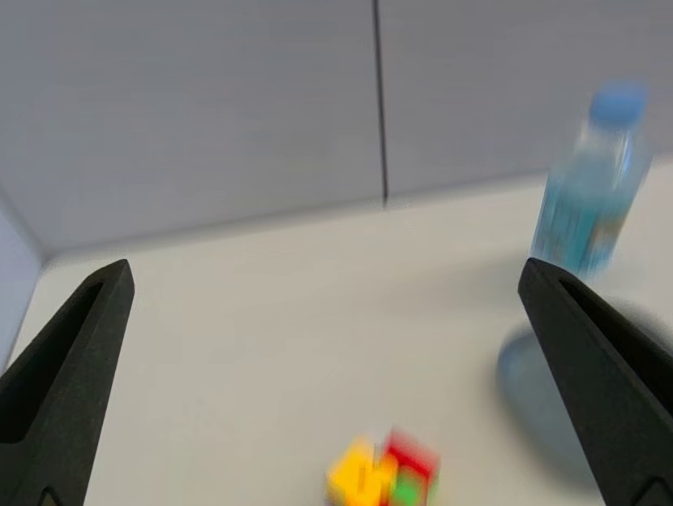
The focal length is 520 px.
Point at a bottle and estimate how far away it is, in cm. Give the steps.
Pixel: (597, 175)
Edges: (560, 159), (636, 192)
Size in pixels = √((636 - 560)² + (192 - 159)²) = 83 px
Real size ≈ 6.0 cm
Depth = focal length · real size / size in pixels = 520 · 6.0 / 83 = 37.6 cm
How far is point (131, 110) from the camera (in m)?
0.487
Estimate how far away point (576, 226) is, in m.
0.413
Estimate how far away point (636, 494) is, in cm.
8.1
